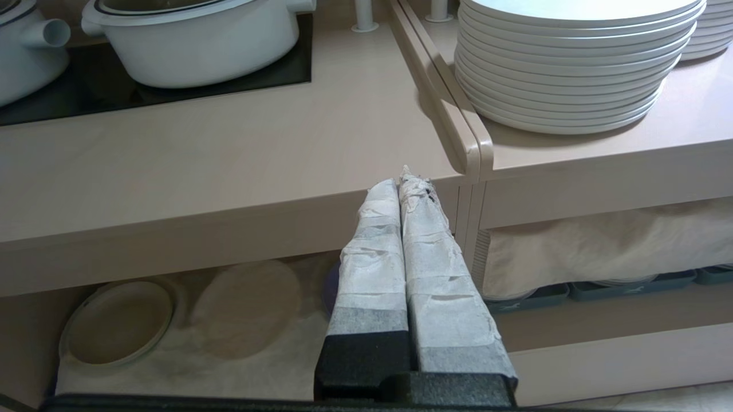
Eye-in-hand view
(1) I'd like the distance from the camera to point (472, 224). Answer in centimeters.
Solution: 43.9 centimeters.
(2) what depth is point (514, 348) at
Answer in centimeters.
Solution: 70.0 centimeters.
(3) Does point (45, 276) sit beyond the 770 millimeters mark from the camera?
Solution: No.
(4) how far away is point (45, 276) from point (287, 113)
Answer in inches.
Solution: 13.7 inches.
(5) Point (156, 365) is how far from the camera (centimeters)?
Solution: 70.0 centimeters.
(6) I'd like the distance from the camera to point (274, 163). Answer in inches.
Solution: 16.6 inches.
